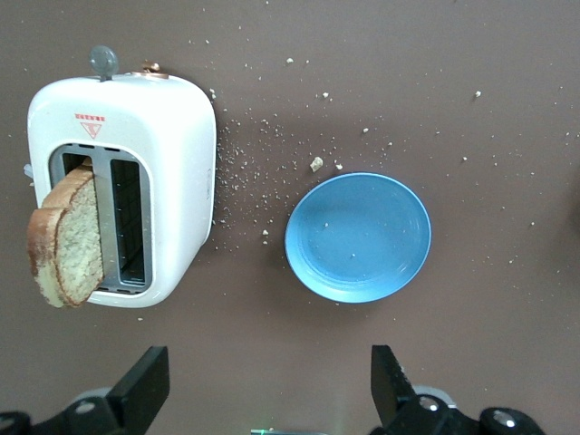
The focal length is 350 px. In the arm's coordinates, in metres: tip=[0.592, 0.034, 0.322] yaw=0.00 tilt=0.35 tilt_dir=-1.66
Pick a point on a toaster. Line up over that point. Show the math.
Toaster: at (143, 124)
Spot straight below the gripper: (292, 164)
Error right in the image ≈ -0.115 m
Error up in the image ≈ 0.079 m
Image right, in the arm's axes = (cos(yaw), sin(yaw)) = (cos(0.00), sin(0.00)) = (1.000, 0.000)
Image up, in the arm's axes = (-sin(yaw), cos(yaw)) = (0.000, 1.000)
Move = error right × image right + error up × image up = -0.115 × (1.000, 0.000) + 0.079 × (0.000, 1.000) = (-0.115, 0.079) m
Goal = tip + move = (0.592, 0.034) + (-0.115, 0.079) = (0.477, 0.113) m
Distance to move = √((-0.115)² + 0.079²) = 0.140 m
Lined up before the move (within 0.02 m)? 0.140 ≥ 0.02, so no
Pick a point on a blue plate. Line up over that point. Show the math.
Blue plate: at (359, 230)
Spot straight below the gripper: (292, 164)
Error right in the image ≈ 0.093 m
Error up in the image ≈ -0.094 m
Image right, in the arm's axes = (cos(yaw), sin(yaw)) = (cos(0.00), sin(0.00)) = (1.000, 0.000)
Image up, in the arm's axes = (-sin(yaw), cos(yaw)) = (0.000, 1.000)
Move = error right × image right + error up × image up = 0.093 × (1.000, 0.000) + (-0.094) × (0.000, 1.000) = (0.093, -0.094) m
Goal = tip + move = (0.592, 0.034) + (0.093, -0.094) = (0.685, -0.060) m
Distance to move = √(0.093² + (-0.094)²) = 0.132 m
Lined up before the move (within 0.02 m)? 0.132 ≥ 0.02, so no
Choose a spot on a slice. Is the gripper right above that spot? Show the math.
Slice: at (65, 257)
Spot straight below the gripper: (292, 164)
Error right in the image ≈ -0.175 m
Error up in the image ≈ -0.015 m
Image right, in the arm's axes = (cos(yaw), sin(yaw)) = (cos(0.00), sin(0.00)) = (1.000, 0.000)
Image up, in the arm's axes = (-sin(yaw), cos(yaw)) = (0.000, 1.000)
Move = error right × image right + error up × image up = -0.175 × (1.000, 0.000) + (-0.015) × (0.000, 1.000) = (-0.175, -0.015) m
Goal = tip + move = (0.592, 0.034) + (-0.175, -0.015) = (0.417, 0.019) m
Distance to move = √((-0.175)² + (-0.015)²) = 0.176 m
Lined up (within 0.02 m)? 0.176 ≥ 0.02, so no
